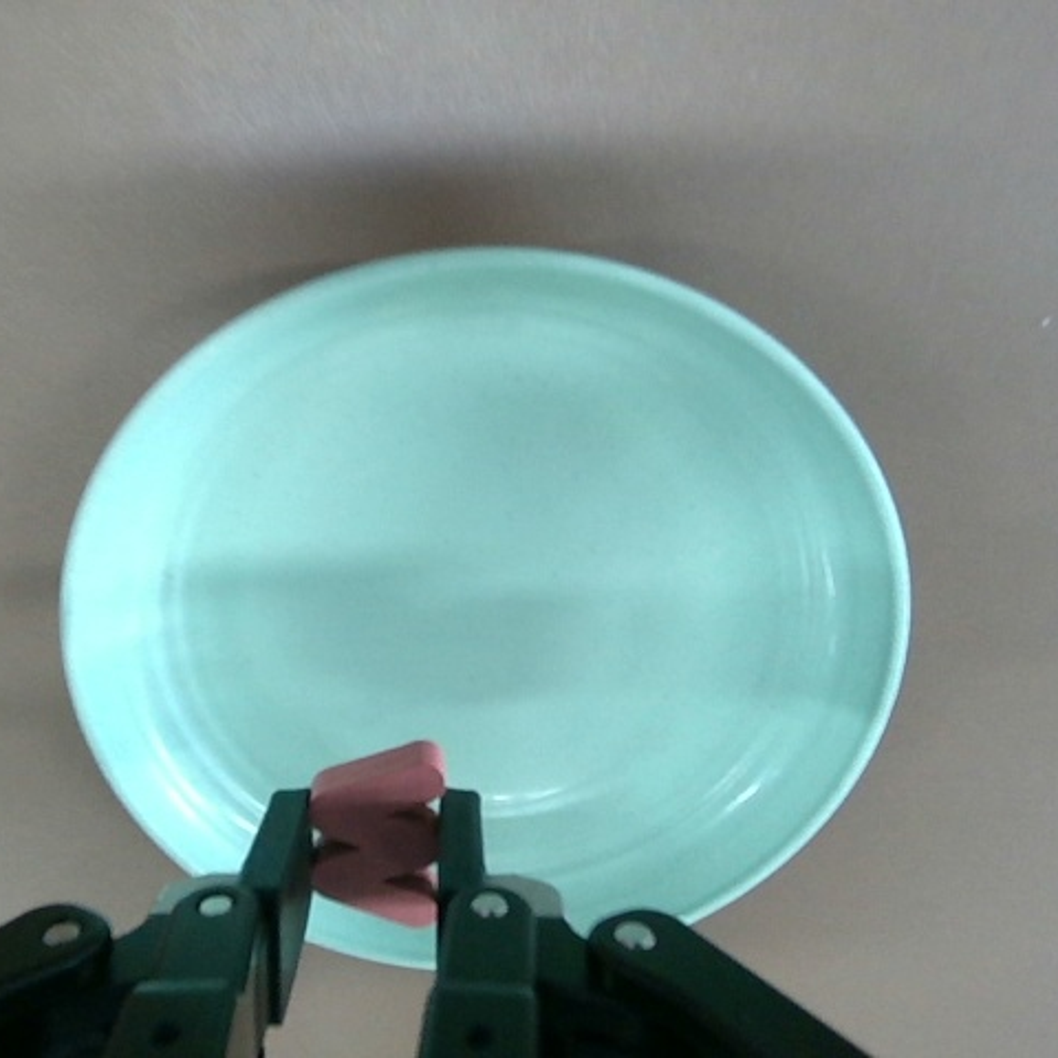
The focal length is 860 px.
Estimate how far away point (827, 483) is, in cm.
19.0
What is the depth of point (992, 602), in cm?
22.3
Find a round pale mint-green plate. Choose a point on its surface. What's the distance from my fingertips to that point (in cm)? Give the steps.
Where the fingertips would meet: at (379, 843), depth: about 16.4 cm
Round pale mint-green plate: at (514, 508), depth: about 20.9 cm
Forward = object depth - fingertip depth = 20.9 - 16.4 = 4.5 cm
Right of the fingertips: about 3.0 cm
Down from the fingertips: about -6.6 cm
Total distance = sqrt(forward^2 + right^2 + down^2) = sqrt(4.5^2 + 3.0^2 + (-6.6)^2) = 8.5 cm
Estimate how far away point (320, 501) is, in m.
0.208
